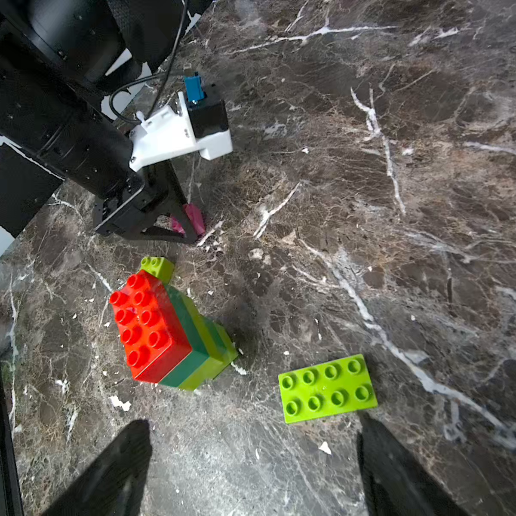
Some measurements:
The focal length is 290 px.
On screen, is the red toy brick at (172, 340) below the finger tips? No.
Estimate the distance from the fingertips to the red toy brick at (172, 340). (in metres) 0.088 m, roughly.
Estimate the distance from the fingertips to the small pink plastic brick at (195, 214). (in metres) 0.267 m, roughly.
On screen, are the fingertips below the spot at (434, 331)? Yes.
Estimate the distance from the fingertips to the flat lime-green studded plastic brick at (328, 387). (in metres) 0.121 m, roughly.
